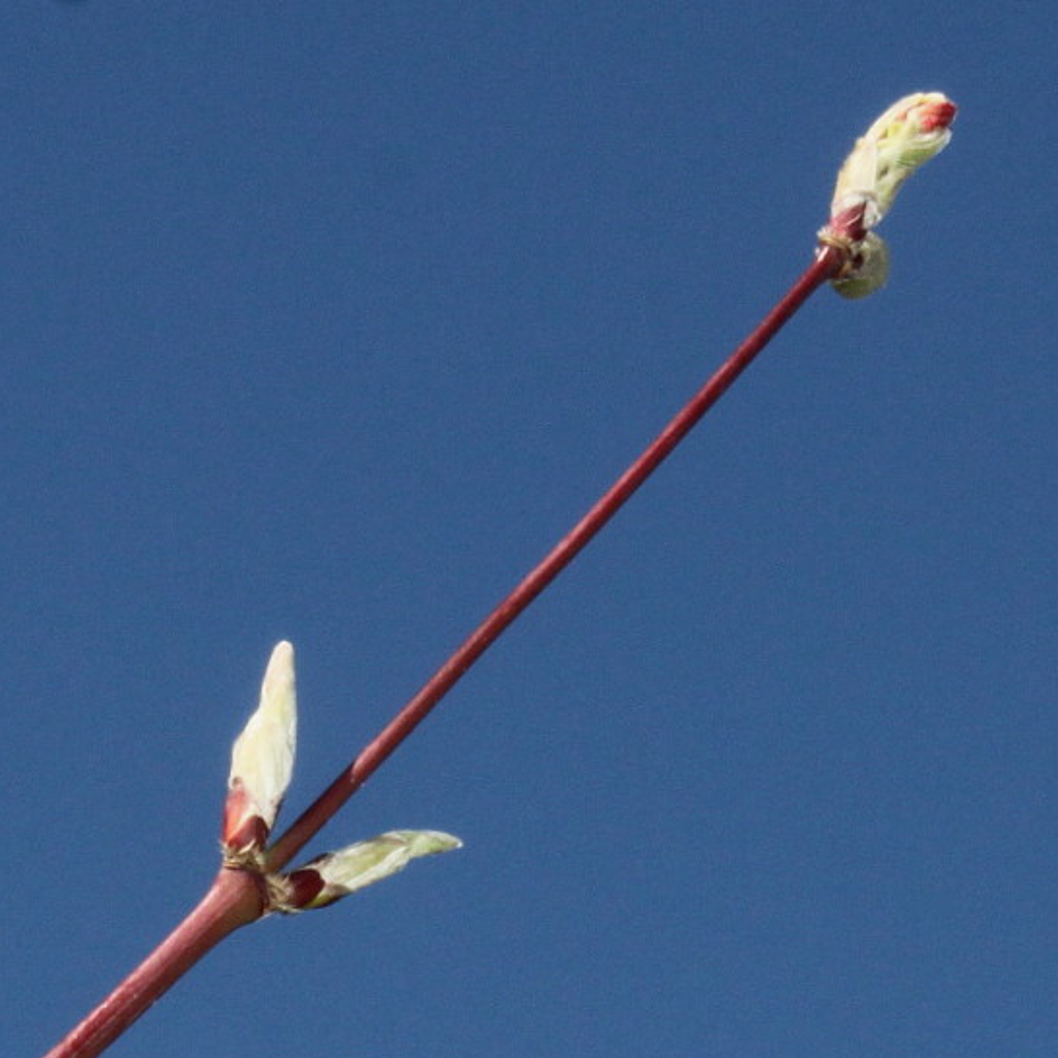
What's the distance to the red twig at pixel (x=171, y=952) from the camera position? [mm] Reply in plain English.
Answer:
Somewhere near 201mm.
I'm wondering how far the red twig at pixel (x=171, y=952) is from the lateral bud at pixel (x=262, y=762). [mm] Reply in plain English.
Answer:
It comes to 22mm.
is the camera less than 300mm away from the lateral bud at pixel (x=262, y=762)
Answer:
yep
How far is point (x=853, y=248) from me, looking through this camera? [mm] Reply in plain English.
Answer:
Depth: 215mm.
